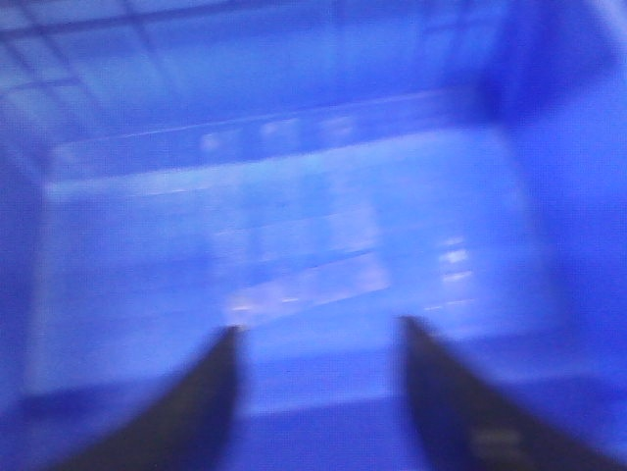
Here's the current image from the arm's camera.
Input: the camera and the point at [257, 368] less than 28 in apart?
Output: yes
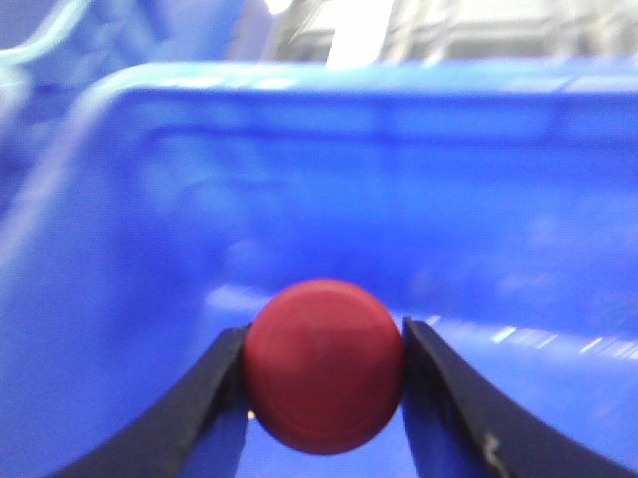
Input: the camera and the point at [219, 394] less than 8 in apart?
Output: yes
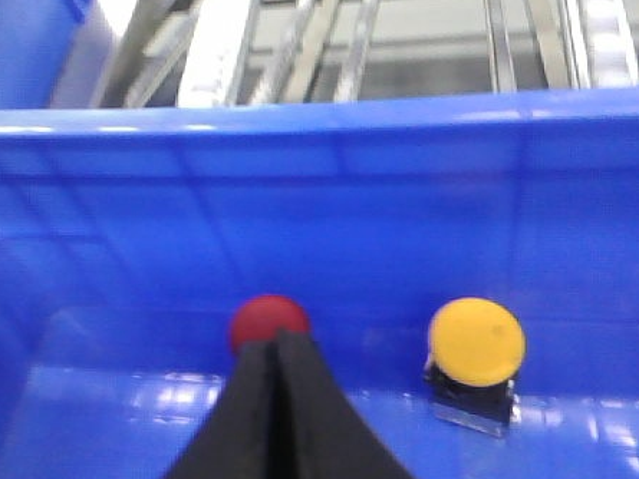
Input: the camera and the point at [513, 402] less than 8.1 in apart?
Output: no
